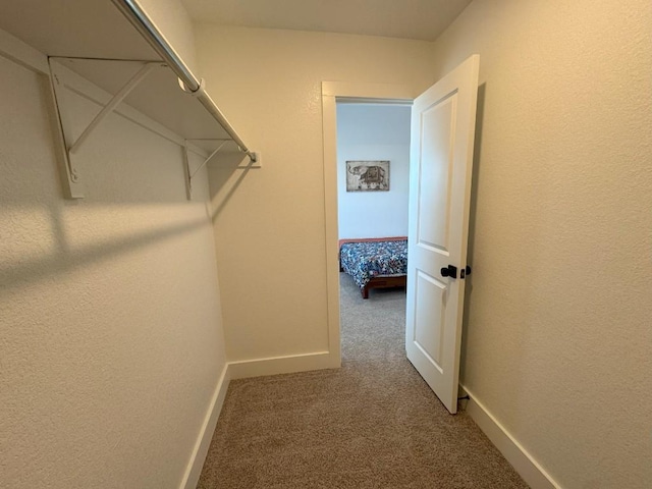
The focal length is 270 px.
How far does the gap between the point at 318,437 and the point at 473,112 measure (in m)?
1.91

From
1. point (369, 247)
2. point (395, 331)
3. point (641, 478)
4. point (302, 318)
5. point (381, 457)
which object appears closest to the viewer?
point (641, 478)

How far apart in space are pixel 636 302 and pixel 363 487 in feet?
4.27

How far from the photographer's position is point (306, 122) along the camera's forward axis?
178 centimetres

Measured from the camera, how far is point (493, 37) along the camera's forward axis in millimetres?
1330

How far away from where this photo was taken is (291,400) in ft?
5.84

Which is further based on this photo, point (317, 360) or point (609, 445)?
point (317, 360)

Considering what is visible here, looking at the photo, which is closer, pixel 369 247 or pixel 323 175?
pixel 323 175

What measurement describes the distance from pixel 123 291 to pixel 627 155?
163 cm

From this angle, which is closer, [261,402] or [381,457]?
[381,457]

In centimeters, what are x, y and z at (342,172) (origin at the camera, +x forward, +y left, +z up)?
(488, -31, 131)

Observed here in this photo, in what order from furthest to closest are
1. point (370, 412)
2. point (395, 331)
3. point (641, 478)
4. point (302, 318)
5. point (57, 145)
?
point (395, 331), point (302, 318), point (370, 412), point (641, 478), point (57, 145)

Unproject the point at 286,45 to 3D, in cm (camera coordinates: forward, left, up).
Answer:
(170, 25, 126)

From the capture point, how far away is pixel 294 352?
2.06 meters

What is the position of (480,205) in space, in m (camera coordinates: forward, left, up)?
(1.48, -0.85, 0.22)

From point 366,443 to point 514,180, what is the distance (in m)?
1.55

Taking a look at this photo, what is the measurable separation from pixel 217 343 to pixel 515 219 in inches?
74.2

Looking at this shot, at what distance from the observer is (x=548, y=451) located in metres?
1.15

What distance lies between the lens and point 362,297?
3.52 metres

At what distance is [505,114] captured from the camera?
4.18 feet

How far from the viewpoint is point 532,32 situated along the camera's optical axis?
44.3 inches

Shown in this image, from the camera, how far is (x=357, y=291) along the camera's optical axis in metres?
3.73

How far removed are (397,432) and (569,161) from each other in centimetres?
156
